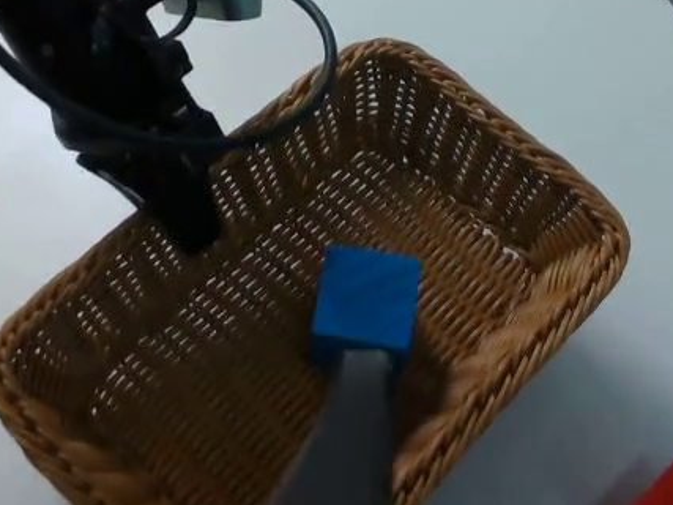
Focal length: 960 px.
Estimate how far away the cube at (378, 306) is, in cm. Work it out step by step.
Real size ≈ 4.9 cm
Opposite edges: (317, 301), (416, 310)
Apparent size = sqrt((416 - 317)^2 + (310 - 301)^2) = 99 px
Depth = focal length * real size / apparent size = 960 * 4.9 / 99 = 47.5 cm
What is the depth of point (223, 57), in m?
0.688
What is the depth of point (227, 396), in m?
0.519
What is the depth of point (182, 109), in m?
0.431
